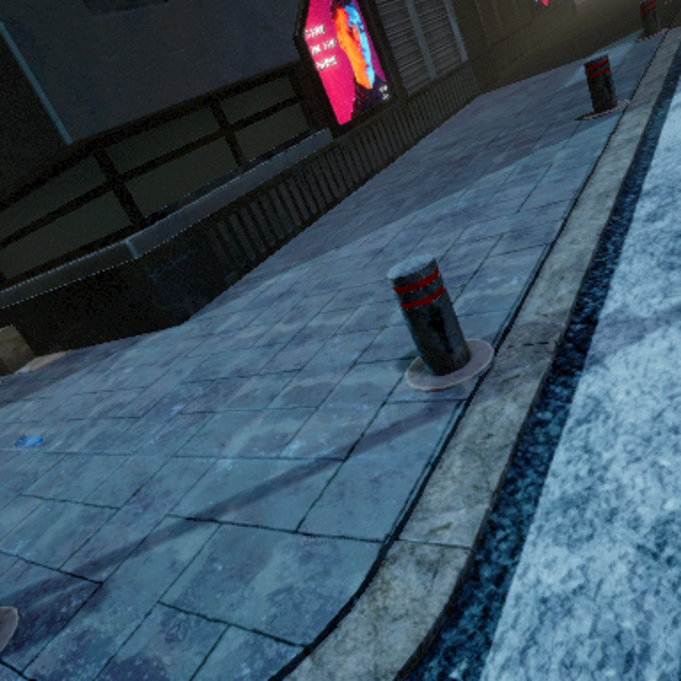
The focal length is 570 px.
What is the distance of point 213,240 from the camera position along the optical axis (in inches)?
257

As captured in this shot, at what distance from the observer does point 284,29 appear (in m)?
8.08

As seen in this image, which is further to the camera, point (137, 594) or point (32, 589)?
point (32, 589)

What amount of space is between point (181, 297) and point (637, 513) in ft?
17.0

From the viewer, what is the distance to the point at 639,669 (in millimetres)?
1316

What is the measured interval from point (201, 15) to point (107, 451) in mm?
5580

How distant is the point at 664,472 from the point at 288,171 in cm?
672

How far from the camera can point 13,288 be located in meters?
7.39

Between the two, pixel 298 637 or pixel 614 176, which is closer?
pixel 298 637

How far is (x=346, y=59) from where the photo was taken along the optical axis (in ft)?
30.3

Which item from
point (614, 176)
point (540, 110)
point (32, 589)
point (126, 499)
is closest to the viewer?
point (32, 589)

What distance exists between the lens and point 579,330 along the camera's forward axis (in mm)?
2785

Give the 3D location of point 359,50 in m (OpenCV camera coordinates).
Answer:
(0.29, -4.76, 9.58)

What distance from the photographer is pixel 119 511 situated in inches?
114

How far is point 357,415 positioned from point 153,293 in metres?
3.83

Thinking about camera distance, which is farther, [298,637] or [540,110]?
[540,110]

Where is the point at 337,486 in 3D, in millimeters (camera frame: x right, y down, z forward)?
(-15, 609, 2325)

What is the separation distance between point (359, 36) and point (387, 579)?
31.9 feet

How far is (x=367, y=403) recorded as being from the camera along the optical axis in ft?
9.32

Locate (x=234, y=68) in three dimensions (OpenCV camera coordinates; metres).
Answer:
(-1.34, -3.40, 7.20)

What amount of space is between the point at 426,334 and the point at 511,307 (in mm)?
718

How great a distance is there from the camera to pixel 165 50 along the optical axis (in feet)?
20.9

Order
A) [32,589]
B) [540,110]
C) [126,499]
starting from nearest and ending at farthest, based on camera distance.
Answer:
1. [32,589]
2. [126,499]
3. [540,110]
